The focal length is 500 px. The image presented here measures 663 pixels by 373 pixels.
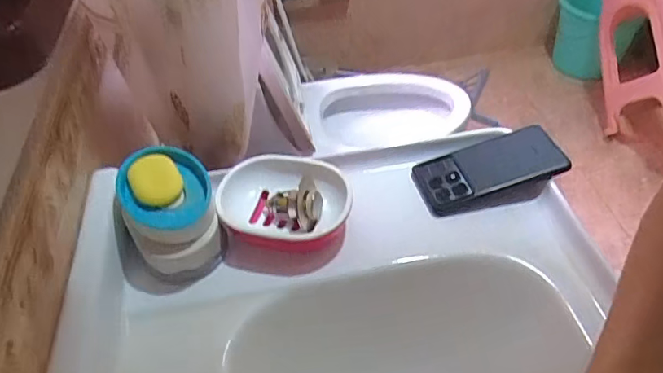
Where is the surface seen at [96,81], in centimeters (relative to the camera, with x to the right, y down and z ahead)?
(-30.8, -13.8, 65.0)

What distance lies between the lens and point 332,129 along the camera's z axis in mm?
1518

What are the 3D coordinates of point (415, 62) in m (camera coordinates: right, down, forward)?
(0.384, -0.566, 2.259)

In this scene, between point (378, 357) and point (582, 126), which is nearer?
point (378, 357)

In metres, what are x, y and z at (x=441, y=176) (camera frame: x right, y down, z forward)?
(0.128, -0.012, 0.575)

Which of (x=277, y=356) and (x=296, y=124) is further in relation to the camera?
(x=296, y=124)

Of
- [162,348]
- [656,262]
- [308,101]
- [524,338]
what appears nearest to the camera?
[656,262]

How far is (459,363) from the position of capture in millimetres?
532

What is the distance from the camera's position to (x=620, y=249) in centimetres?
152.2

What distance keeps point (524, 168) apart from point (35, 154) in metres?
0.492

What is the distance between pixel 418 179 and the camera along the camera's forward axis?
580mm

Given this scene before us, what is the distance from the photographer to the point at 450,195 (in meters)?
0.548

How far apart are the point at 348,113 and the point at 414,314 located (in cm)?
107.8

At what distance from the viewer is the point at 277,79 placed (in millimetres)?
1024

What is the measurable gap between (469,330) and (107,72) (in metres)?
0.544

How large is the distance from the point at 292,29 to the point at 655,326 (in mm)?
1891

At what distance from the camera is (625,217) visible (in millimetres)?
1623

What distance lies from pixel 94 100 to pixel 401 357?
515 millimetres

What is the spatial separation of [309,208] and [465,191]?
0.175 m

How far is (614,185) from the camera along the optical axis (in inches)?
67.58

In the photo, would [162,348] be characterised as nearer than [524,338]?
Yes

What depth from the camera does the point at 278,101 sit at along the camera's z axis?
42.40 inches

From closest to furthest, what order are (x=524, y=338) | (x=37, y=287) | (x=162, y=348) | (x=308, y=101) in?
(x=37, y=287) → (x=162, y=348) → (x=524, y=338) → (x=308, y=101)
